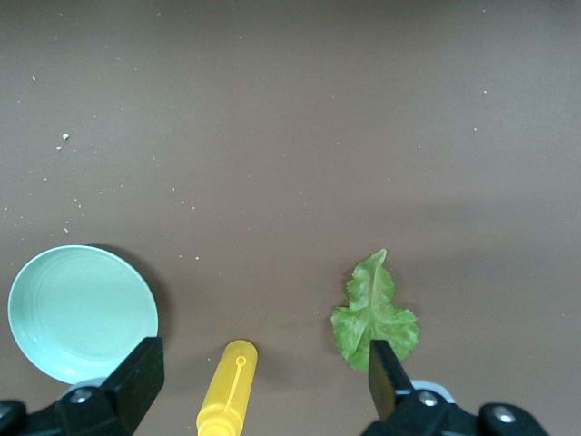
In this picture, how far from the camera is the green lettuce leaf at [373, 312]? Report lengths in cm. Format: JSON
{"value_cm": 46.7}

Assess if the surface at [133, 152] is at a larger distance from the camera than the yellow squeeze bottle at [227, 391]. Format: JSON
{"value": true}

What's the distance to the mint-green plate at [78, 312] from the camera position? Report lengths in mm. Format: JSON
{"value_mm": 478}

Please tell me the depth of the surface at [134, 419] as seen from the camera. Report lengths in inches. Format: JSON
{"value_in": 4.8}

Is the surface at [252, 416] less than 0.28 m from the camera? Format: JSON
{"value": false}

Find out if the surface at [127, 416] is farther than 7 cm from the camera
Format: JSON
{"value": true}

